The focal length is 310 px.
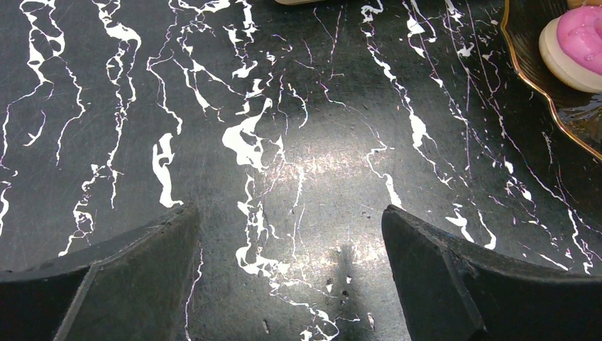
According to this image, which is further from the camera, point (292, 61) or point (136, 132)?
point (292, 61)

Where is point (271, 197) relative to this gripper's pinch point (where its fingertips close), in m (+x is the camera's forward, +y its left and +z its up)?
(0.043, 0.013, 0.002)

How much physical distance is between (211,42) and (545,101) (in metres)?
0.240

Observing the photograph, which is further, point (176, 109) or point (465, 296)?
point (176, 109)

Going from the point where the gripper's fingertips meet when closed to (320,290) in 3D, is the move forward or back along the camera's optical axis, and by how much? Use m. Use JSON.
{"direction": "forward", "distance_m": 0.022}

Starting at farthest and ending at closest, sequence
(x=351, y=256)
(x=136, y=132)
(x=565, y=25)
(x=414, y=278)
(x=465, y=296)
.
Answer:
(x=565, y=25)
(x=136, y=132)
(x=351, y=256)
(x=414, y=278)
(x=465, y=296)

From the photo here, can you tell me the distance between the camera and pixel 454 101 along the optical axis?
0.776 feet

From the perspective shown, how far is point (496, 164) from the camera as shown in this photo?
0.216m

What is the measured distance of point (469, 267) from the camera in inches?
3.03

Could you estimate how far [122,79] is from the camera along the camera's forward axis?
22.1 centimetres

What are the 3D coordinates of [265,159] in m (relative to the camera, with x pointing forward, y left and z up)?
(0.203, 0.020, 0.009)

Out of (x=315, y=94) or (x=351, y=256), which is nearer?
(x=351, y=256)

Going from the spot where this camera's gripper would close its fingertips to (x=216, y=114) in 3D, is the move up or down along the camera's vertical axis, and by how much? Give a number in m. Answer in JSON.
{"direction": "up", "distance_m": 0.059}

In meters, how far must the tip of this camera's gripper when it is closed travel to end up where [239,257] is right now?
0.050

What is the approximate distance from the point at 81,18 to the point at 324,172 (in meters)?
0.230

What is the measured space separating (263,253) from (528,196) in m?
0.183

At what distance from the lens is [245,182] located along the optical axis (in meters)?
0.195

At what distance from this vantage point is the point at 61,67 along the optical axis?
0.222 metres

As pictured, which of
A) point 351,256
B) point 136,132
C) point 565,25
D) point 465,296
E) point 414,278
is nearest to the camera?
point 465,296

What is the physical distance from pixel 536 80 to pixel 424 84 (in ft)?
0.266

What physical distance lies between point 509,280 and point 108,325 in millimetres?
94

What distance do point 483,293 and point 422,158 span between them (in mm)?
153

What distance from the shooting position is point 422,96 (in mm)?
236

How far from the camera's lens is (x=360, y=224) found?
189 millimetres

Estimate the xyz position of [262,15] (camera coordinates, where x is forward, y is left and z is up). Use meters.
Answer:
(0.260, 0.028, 0.134)

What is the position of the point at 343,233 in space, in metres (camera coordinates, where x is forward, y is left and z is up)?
(0.187, -0.029, -0.036)

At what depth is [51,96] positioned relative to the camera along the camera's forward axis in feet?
0.691
